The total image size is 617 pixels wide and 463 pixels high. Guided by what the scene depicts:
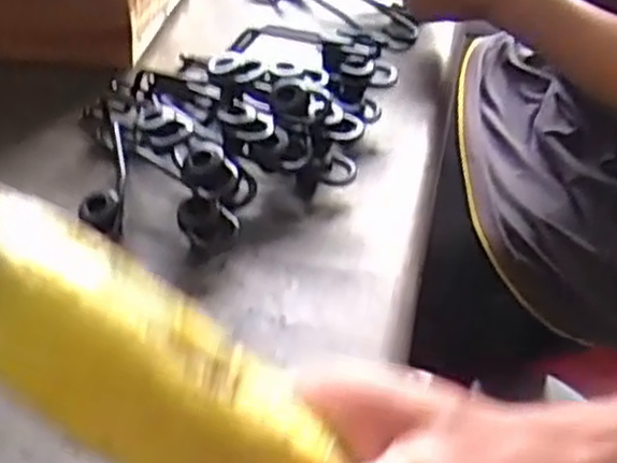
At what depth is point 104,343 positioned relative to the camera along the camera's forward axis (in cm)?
24.1

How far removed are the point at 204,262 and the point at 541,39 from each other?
0.461 metres

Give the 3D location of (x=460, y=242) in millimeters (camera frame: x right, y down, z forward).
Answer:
(146, 10, 837)

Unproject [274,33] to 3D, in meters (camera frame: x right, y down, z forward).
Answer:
(-0.031, -0.182, 0.767)

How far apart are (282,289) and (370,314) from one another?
6.3 cm

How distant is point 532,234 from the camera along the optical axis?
0.847 m

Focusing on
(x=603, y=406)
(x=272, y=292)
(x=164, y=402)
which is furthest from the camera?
(x=272, y=292)

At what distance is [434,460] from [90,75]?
65.2 centimetres

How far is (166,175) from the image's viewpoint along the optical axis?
25.87 inches

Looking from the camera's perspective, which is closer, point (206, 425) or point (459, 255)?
point (206, 425)

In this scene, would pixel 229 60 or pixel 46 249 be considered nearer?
pixel 46 249

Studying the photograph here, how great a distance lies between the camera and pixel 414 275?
0.599m

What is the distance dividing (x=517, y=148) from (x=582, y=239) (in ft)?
0.533

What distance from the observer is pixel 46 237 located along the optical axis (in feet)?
0.807

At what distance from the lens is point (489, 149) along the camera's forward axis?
94.6cm

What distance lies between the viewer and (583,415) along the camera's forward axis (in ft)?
0.978

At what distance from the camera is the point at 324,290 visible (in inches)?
22.85

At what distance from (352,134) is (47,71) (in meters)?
0.342

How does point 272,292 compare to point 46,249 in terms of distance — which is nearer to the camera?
point 46,249

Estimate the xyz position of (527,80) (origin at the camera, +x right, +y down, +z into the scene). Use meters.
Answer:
(0.269, -0.188, 1.059)

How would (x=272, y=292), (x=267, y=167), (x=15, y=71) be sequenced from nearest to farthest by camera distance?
(x=272, y=292)
(x=267, y=167)
(x=15, y=71)

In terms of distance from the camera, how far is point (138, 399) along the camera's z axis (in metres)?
0.243

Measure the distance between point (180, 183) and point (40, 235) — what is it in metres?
0.405
